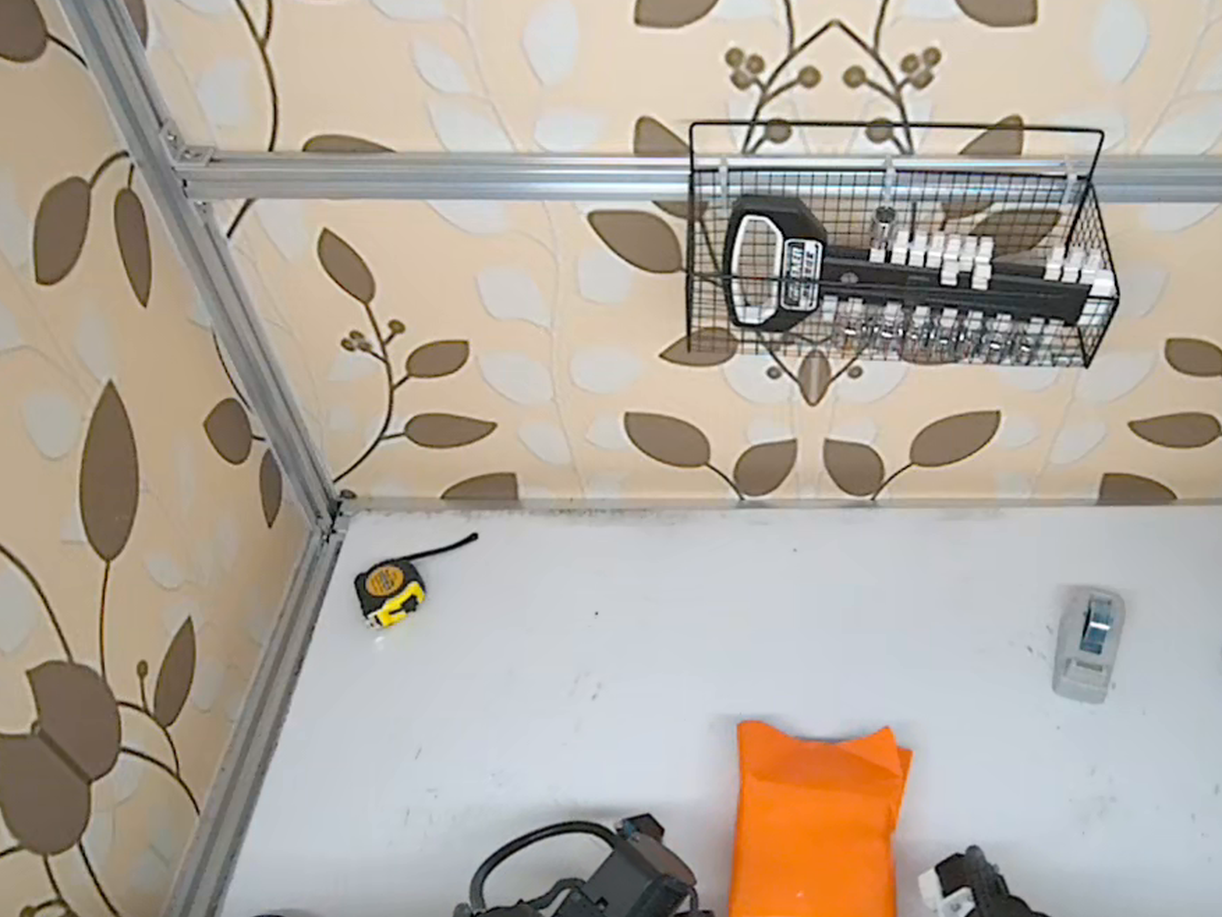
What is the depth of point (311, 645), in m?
1.12
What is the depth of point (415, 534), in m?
1.22
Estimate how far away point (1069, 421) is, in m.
1.17
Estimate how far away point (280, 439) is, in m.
1.17
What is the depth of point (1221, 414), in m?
1.17
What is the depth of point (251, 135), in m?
0.92
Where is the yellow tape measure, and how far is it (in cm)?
(386, 591), 110.2 cm
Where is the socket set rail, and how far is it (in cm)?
(782, 275), 86.2 cm
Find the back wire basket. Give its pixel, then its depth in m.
(807, 243), 0.832 m
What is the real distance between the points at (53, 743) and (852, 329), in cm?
73.3
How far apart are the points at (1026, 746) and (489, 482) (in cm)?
69.4
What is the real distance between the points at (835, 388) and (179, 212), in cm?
66.1
